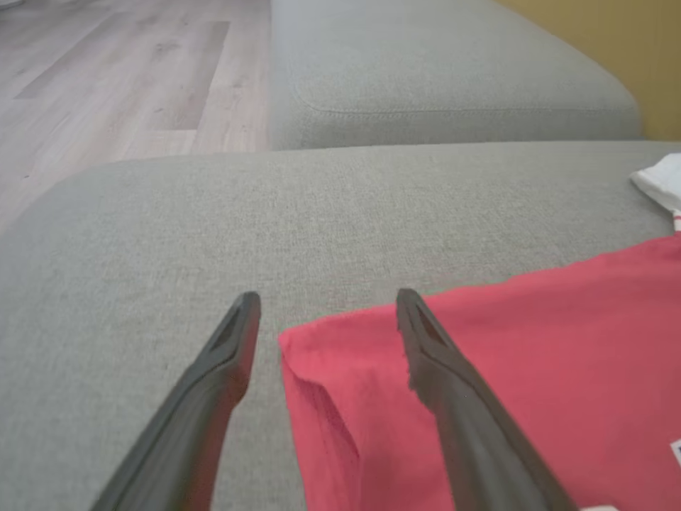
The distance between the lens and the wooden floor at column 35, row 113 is 112.9cm.
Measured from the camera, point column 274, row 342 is 17.6cm away.
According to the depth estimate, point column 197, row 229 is 23.8cm from the camera.
